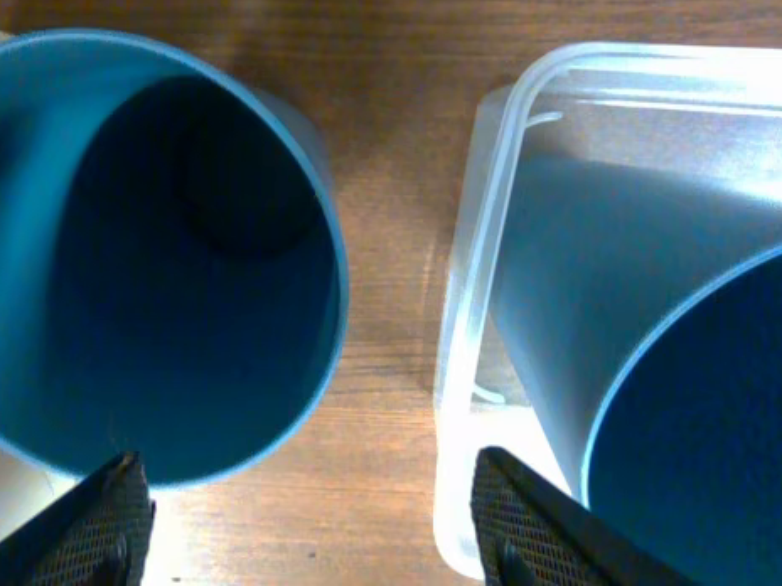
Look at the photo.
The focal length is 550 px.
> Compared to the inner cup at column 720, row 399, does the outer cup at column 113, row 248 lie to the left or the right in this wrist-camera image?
left
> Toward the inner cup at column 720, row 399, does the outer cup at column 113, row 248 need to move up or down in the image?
down
